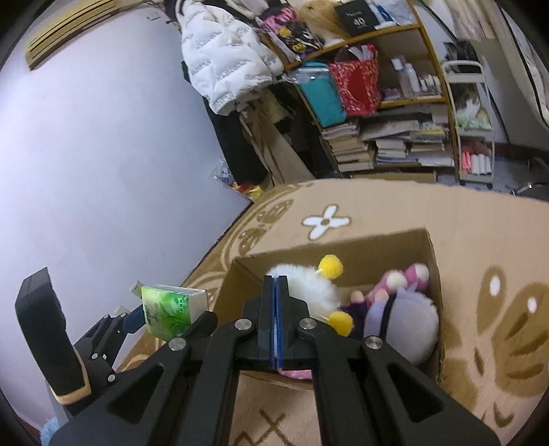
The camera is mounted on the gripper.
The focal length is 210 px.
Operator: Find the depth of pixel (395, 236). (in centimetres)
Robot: About 18.2 centimetres
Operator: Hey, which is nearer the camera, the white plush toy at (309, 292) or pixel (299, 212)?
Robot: The white plush toy at (309, 292)
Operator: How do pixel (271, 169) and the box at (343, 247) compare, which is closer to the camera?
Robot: The box at (343, 247)
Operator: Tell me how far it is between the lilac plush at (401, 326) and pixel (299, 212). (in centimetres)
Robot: About 38.9 centimetres
